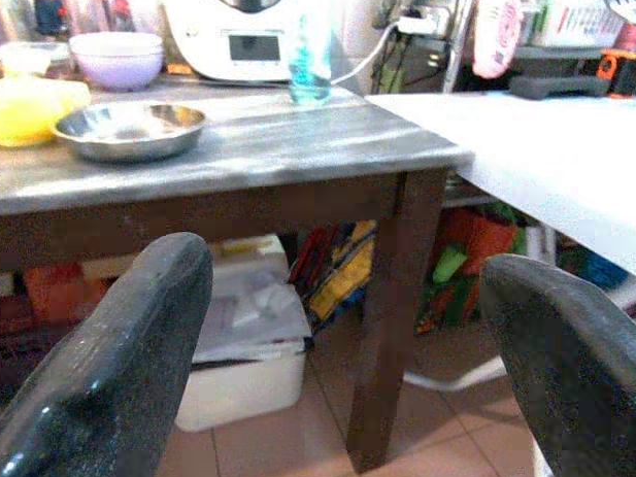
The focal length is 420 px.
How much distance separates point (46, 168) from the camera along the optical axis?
417 millimetres

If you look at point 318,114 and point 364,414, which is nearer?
point 318,114

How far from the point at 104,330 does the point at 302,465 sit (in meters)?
0.969

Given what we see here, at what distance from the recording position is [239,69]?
29.86 inches

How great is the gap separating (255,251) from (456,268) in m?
0.508

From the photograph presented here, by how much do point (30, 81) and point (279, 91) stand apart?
39.7cm

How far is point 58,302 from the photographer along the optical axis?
95.4 centimetres

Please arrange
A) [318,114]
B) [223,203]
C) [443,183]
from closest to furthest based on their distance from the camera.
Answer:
[223,203] → [443,183] → [318,114]

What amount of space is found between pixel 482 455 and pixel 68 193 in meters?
0.968

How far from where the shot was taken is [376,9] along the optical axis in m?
0.998

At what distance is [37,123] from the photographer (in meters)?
0.451

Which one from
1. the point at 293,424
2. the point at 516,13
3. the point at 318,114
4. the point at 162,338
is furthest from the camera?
the point at 293,424

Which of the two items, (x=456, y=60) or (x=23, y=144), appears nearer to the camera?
(x=23, y=144)

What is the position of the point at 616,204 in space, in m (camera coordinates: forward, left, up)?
(0.386, -0.277, 0.032)

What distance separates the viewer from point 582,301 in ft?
0.237

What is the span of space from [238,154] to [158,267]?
1.331 feet

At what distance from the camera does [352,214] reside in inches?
20.60

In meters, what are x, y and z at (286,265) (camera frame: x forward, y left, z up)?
(1.038, 0.078, -0.066)

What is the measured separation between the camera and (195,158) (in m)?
0.452

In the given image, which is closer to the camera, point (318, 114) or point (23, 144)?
point (23, 144)

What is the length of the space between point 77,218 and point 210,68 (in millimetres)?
445

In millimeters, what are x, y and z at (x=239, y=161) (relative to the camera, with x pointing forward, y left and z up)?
(450, 84, 83)

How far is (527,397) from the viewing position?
84 millimetres
